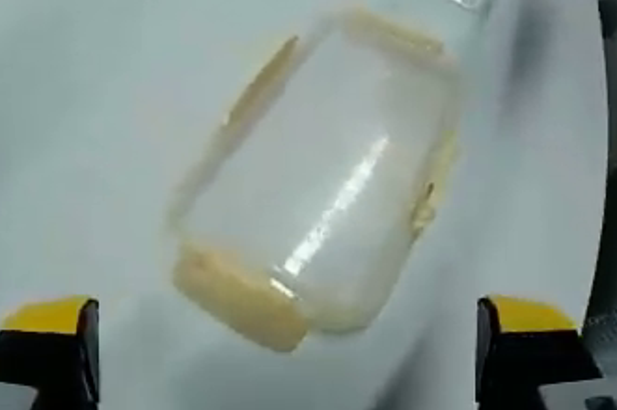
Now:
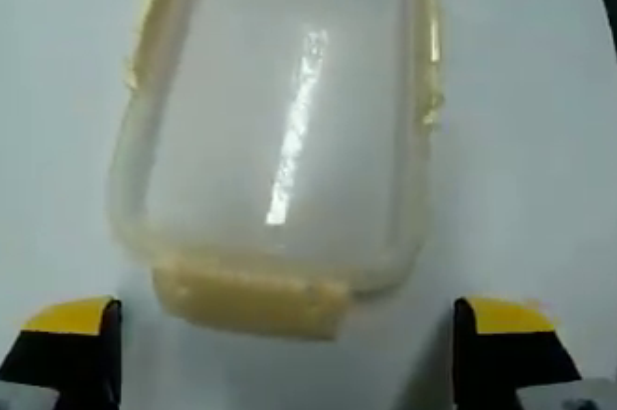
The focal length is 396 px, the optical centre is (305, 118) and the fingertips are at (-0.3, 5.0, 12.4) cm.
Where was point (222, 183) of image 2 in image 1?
[258, 221]
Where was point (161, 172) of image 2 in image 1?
[215, 189]
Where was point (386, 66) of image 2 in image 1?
[406, 180]
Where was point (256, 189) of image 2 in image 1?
[280, 228]
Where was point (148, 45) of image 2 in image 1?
[245, 101]
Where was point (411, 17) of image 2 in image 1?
[435, 152]
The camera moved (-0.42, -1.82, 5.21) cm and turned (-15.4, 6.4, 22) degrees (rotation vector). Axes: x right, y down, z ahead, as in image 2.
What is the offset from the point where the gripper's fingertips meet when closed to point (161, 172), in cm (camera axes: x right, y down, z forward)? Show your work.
Match in image 1: (215, 189)
Lens distortion: small
Corrected for the turn = (215, 189) rotated by (15.4, -6.4, -22) degrees = (184, 122)
Disparity in y = 122 − 172 = -50 px
Pixels from centre = 122 − 118 = 4 px
Depth = (focal length × move down − pixels from centre × move ahead) ÷ disparity = (396 × (-1.82) − 4 × 5.21) ÷ (-50) = (-720.72 − 20.84) ÷ (-50) = -741.56 ÷ (-50) = 14.8 cm
Right of the camera ≈ -5.7 cm
Down from the camera ≈ 2.1 cm
From the fingertips = (right, down, depth) − fingertips = (-5.7, 2.1, 14.8) − (-0.3, 5.0, 12.4) = (-5.4, -2.9, 2.4) cm
If I closed now, would that point be between the fingertips? no
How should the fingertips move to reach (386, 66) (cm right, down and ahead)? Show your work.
Match in image 1: (406, 180)
Lens distortion: small
Corrected for the turn = (406, 180) rotated by (15.4, -6.4, -22) degrees = (357, 42)
Disparity in x = 357 − 386 = -29 px
Pixels from centre = 357 − 305 = 52 px
Depth = (focal length × move right − pixels from centre × move ahead) ÷ disparity = (396 × (-0.42) − 52 × 5.21) ÷ (-29) = (-166.32 − 270.92) ÷ (-29) = -437.24 ÷ (-29) = 15.1 cm
Right of the camera = (x − centre x) × depth ÷ focal length = (386 − 305) × 15.1 ÷ 396 = 3.1 cm
Down from the camera = (y − centre y) × depth ÷ focal length = (66 − 118) × 15.1 ÷ 396 = -2.0 cm
From the fingertips = (right, down, depth) − fingertips = (3.1, -2.0, 15.1) − (-0.3, 5.0, 12.4) = (3.4, -7.0, 2.7) cm
If I closed now, would that point be between the fingertips? no
